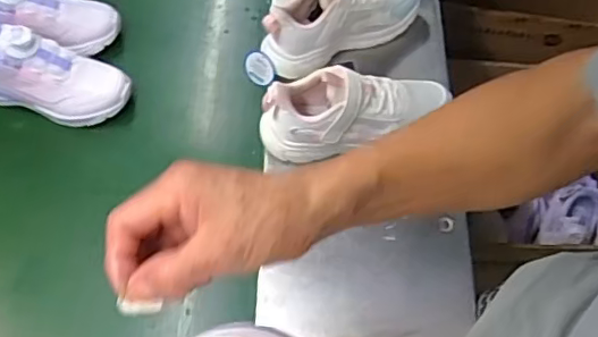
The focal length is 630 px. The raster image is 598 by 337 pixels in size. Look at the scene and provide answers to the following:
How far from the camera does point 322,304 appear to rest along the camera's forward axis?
69.7cm

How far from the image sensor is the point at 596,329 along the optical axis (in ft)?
1.178

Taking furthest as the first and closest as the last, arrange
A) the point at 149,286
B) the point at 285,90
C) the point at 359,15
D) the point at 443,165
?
the point at 359,15
the point at 285,90
the point at 443,165
the point at 149,286

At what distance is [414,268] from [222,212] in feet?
1.343

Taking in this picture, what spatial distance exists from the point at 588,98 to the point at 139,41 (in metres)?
0.647

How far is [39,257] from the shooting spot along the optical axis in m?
0.768

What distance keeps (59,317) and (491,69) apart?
83.7 centimetres

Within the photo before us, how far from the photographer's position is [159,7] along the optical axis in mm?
950

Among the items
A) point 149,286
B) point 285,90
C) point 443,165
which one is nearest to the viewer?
point 149,286

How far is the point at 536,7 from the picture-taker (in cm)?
163.3

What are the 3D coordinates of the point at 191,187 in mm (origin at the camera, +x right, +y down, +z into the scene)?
(-62, 11, 362)

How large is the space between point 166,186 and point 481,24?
105.4 cm

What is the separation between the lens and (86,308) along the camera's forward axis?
0.757m

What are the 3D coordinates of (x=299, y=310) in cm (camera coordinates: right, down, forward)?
(0.0, 15.6, 69.4)

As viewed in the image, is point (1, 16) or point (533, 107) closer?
point (533, 107)

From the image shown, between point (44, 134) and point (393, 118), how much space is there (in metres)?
0.467

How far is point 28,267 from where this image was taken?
2.504 ft

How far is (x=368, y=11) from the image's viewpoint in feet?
2.717

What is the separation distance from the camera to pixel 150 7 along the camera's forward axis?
3.126 feet

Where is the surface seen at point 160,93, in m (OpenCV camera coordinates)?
(-0.188, -0.102, 0.855)

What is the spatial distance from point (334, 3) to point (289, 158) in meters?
0.204

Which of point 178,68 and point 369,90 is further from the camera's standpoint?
point 178,68

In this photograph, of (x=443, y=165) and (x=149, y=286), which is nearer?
(x=149, y=286)
